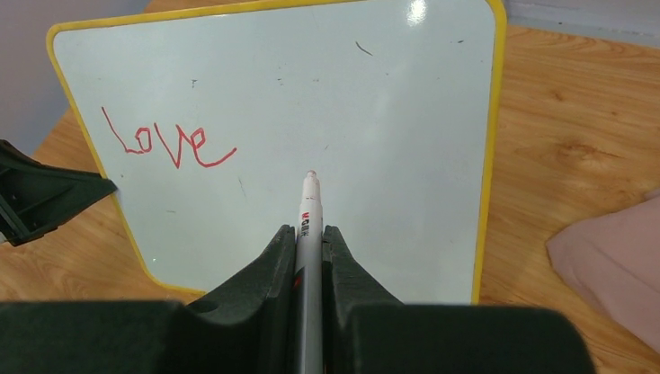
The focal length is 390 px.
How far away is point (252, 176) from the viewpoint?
31.9 cm

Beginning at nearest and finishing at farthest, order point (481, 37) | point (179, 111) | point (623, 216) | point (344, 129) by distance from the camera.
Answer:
point (481, 37) < point (344, 129) < point (179, 111) < point (623, 216)

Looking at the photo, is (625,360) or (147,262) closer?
(625,360)

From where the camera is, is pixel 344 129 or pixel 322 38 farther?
pixel 344 129

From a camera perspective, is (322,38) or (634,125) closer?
(322,38)

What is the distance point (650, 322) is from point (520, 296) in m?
0.093

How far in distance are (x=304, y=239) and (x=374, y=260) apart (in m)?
0.205

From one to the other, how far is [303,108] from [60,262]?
0.458 metres

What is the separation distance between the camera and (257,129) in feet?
0.970

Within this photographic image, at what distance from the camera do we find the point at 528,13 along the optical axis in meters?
0.484

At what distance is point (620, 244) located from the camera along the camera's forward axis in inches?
12.95

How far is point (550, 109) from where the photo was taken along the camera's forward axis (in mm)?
423

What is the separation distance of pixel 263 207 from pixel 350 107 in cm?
12.2

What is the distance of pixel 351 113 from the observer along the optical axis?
0.265 metres

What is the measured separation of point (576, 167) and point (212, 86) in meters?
0.357

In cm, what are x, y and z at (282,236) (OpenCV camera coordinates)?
(-1.6, 1.6, 12.8)

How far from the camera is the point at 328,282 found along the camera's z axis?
0.094m

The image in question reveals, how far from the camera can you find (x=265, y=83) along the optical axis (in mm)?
275

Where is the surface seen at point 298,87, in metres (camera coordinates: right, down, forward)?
(-0.022, -0.069, 0.269)

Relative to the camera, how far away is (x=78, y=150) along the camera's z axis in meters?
0.606

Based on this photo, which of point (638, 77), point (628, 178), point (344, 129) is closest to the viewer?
point (344, 129)

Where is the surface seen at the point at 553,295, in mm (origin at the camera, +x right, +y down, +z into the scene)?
(203, 98, 351)

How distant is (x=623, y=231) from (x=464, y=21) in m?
0.251
